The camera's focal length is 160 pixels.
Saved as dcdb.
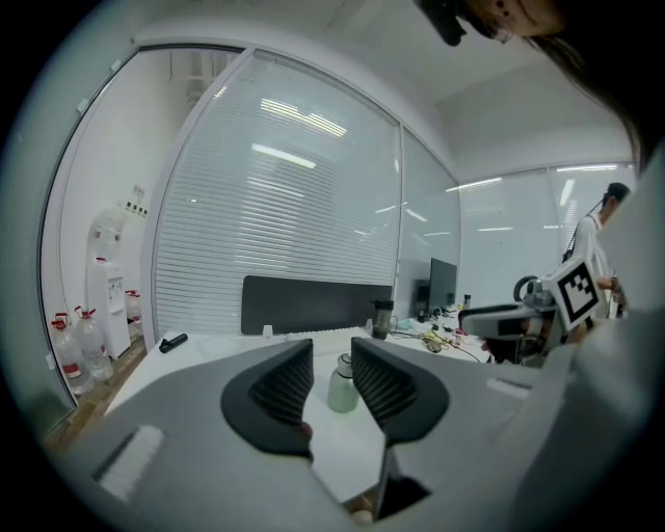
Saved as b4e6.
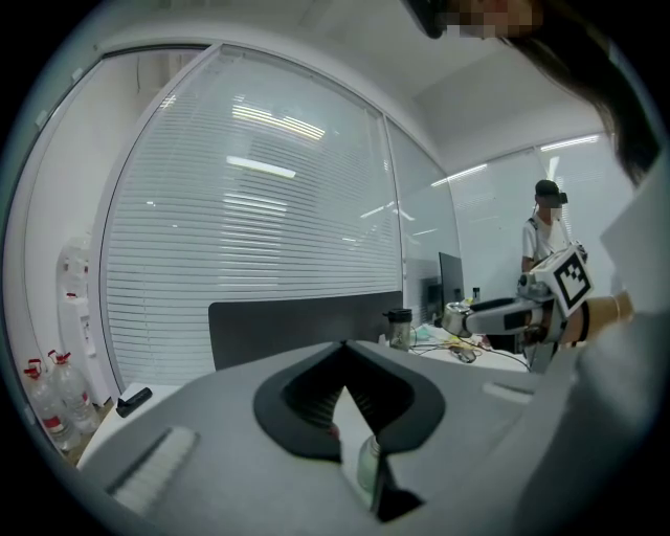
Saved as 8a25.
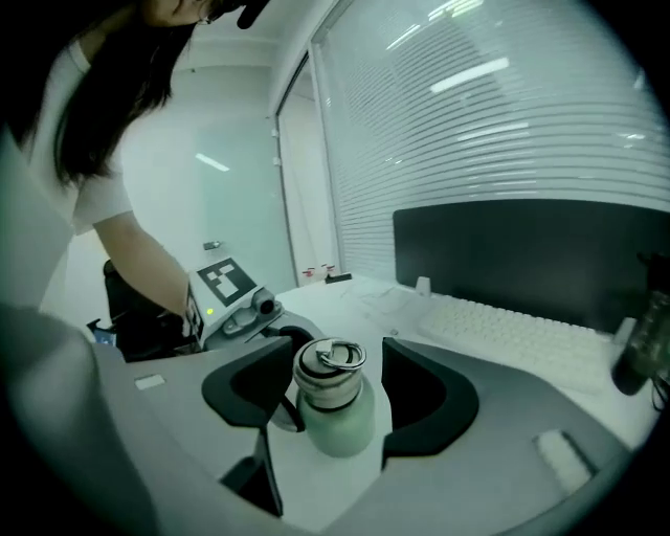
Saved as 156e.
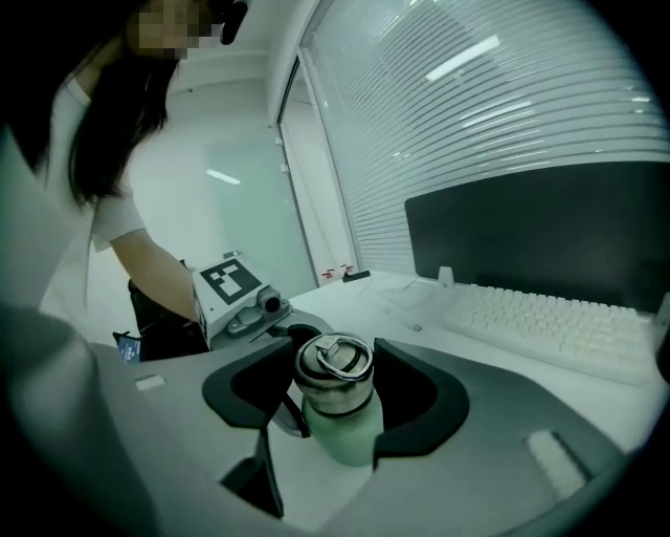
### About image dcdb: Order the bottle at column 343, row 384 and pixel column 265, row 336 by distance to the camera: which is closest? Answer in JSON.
{"answer": "bottle at column 343, row 384"}

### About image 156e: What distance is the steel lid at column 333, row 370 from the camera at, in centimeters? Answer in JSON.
{"answer_cm": 7.7}

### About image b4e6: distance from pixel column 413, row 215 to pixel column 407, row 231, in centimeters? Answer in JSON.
{"answer_cm": 17.1}

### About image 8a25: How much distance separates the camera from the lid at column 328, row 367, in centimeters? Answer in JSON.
{"answer_cm": 9.9}

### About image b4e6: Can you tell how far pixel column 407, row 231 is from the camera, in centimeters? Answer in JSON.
{"answer_cm": 87.0}

